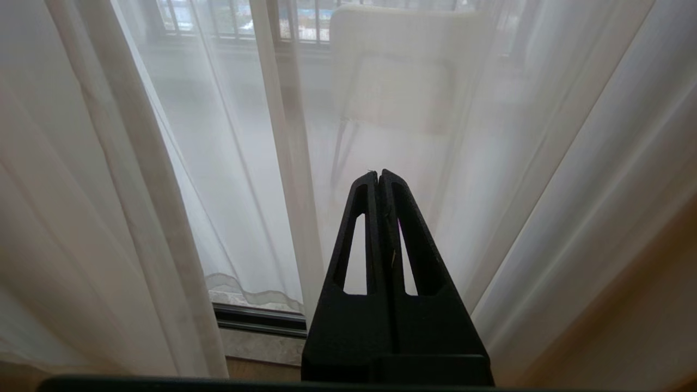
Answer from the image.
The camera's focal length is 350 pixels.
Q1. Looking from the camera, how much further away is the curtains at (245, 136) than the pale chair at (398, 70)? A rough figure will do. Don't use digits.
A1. Five inches.

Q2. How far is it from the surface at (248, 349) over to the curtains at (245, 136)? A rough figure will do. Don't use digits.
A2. Thirty-one inches.

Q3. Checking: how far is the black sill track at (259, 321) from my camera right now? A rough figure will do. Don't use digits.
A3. Forty-five inches.

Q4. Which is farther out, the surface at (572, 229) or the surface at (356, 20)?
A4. The surface at (572, 229).

